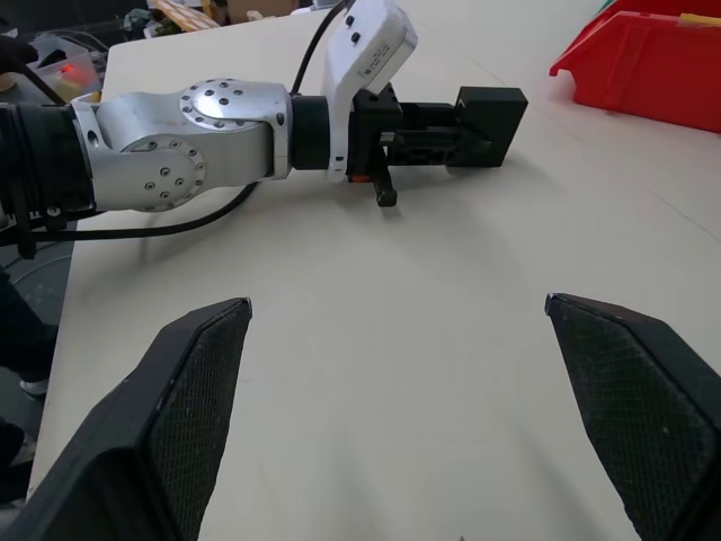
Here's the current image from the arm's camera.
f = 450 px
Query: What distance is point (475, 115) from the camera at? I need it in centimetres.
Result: 29.9
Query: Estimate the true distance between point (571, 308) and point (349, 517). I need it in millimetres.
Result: 130
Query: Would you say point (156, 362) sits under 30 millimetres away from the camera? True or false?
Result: False
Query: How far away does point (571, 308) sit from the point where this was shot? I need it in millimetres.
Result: 94
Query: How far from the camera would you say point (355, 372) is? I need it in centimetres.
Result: 22.1
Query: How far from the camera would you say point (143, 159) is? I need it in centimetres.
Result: 24.1
